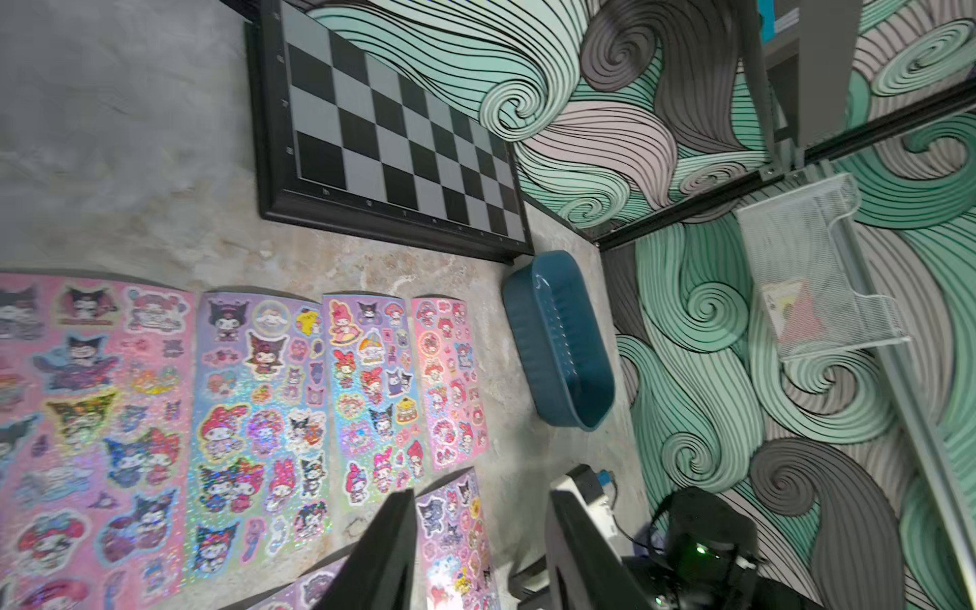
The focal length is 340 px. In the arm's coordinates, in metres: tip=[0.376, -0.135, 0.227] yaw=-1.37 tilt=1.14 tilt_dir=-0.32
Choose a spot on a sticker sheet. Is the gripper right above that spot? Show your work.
Sticker sheet: at (96, 339)
Going straight down, the gripper lands at: (246, 491)
Gap right in the image ≈ -0.096 m
Gap up in the image ≈ 0.075 m
Image right, in the arm's axes = (cos(yaw), sin(yaw)) = (cos(-1.37), sin(-1.37)) = (0.199, -0.980)
Image up, in the arm's axes = (-sin(yaw), cos(yaw)) = (0.980, 0.199)
Move = gap right × image right + gap up × image up = -0.096 × (0.199, -0.980) + 0.075 × (0.980, 0.199) = (0.054, 0.109) m
New position = tip + move = (0.376, -0.135) + (0.054, 0.109) = (0.430, -0.026) m
Length of the move = √(0.054² + 0.109²) = 0.122 m
Lined up (within 0.02 m)? 0.122 ≥ 0.02, so no
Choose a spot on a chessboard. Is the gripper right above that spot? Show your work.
Chessboard: at (377, 163)
Going straight down, the gripper lands at: (246, 491)
Gap right in the image ≈ 0.031 m
Gap up in the image ≈ 0.269 m
Image right, in the arm's axes = (cos(yaw), sin(yaw)) = (cos(-1.37), sin(-1.37)) = (0.199, -0.980)
Image up, in the arm's axes = (-sin(yaw), cos(yaw)) = (0.980, 0.199)
Move = gap right × image right + gap up × image up = 0.031 × (0.199, -0.980) + 0.269 × (0.980, 0.199) = (0.270, 0.023) m
New position = tip + move = (0.376, -0.135) + (0.270, 0.023) = (0.646, -0.112) m
Length of the move = √(0.270² + 0.023²) = 0.271 m
Lined up (within 0.02 m)? 0.271 ≥ 0.02, so no
